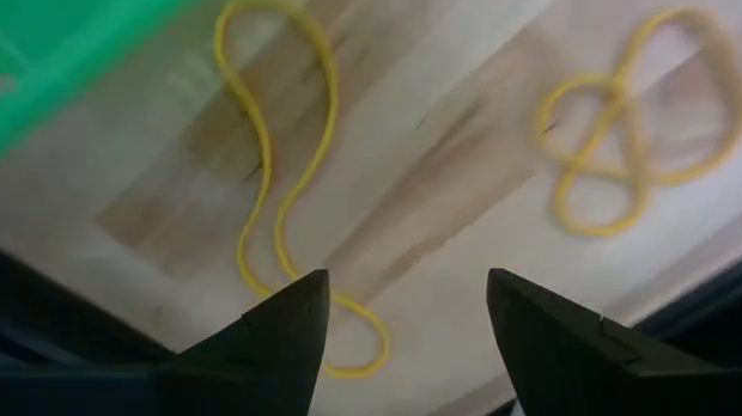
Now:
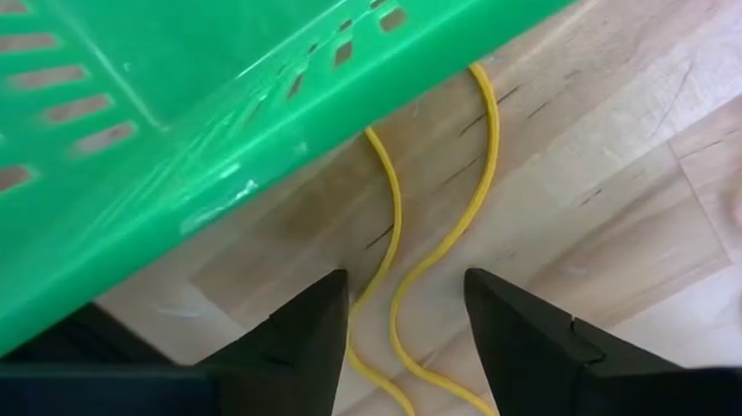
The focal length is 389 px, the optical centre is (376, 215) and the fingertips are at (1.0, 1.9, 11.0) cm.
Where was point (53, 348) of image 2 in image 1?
out of view
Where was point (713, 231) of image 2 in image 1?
[518, 146]
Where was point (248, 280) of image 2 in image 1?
[148, 217]
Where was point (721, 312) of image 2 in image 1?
[535, 213]
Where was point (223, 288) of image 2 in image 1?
[127, 227]
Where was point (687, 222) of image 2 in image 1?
[499, 140]
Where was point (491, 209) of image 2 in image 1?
[341, 141]
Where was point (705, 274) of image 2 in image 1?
[519, 183]
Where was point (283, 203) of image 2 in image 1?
[169, 147]
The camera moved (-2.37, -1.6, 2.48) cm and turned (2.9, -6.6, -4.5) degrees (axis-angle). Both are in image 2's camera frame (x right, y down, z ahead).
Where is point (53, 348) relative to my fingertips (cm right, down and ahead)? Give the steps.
Match in image 1: out of view, so can't triangulate
Depth by eye ≈ 11.4 cm
Right of the camera ≈ -9.6 cm
Down from the camera ≈ 4.0 cm
From the fingertips = (right, down, depth) - fingertips = (-9.6, 4.0, 11.4) - (1.0, 1.9, 11.0) = (-10.6, 2.1, 0.4) cm
Between the fingers? no
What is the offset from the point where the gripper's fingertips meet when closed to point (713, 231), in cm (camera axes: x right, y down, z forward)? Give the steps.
Match in image 1: (518, 146)
Lens distortion: small
With the camera's turn undone = (518, 146) rotated by (-2.9, 6.6, 4.5) degrees = (575, 177)
Shift in x = 575 - 713 = -138 px
Pixels from centre = 575 - 376 = 199 px
Depth = (focal length · move right - pixels from centre · move ahead) / shift = (389 · (-2.37) - 199 · 2.48) / (-138) = (-921.93 - 493.52) / (-138) = -1415.45 / (-138) = 10.3 cm
Right of the camera ≈ 9.1 cm
Down from the camera ≈ 0.4 cm
From the fingertips = (right, down, depth) - fingertips = (9.1, 0.4, 10.3) - (1.0, 1.9, 11.0) = (8.1, -1.5, -0.7) cm
Between the fingers? no
